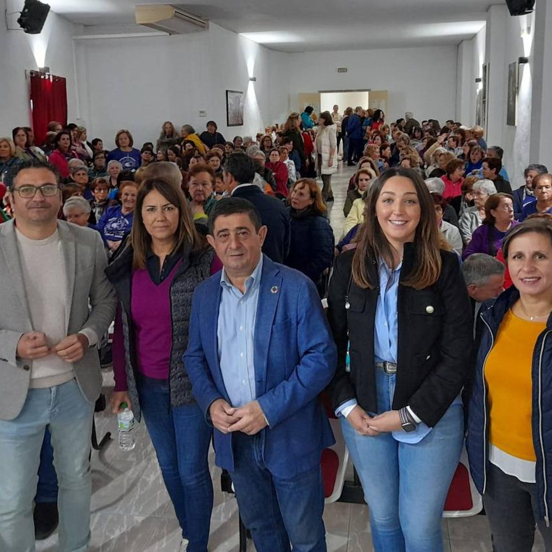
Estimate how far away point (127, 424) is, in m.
3.549
